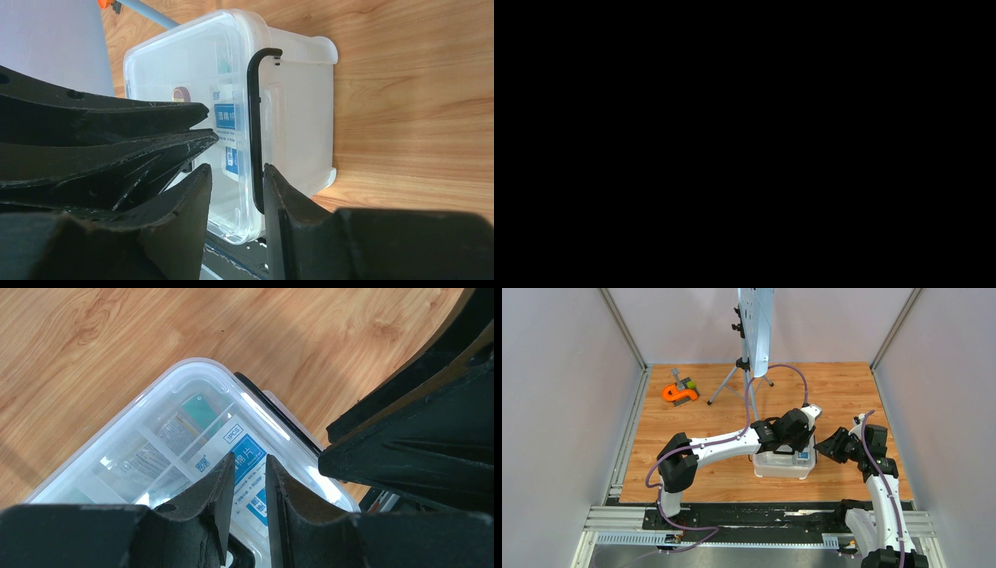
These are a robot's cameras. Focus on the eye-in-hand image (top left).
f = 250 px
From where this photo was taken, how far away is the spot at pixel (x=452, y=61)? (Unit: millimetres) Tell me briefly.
That's 179 millimetres.
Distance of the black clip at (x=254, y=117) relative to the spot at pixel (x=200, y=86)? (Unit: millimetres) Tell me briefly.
68 millimetres
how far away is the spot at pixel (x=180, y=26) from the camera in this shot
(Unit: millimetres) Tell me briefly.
Approximately 192 millimetres.
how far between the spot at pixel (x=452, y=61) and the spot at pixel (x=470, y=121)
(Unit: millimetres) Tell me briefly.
Roughly 45 millimetres in a straight line.
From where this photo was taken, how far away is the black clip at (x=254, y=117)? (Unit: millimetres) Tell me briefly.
Around 153 millimetres.
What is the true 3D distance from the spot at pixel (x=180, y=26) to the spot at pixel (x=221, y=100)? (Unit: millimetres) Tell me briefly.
I'd say 66 millimetres.
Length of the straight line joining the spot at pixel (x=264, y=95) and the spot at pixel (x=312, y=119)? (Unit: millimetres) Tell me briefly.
I get 74 millimetres.
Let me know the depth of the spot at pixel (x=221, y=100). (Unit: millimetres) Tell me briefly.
Approximately 189 millimetres.
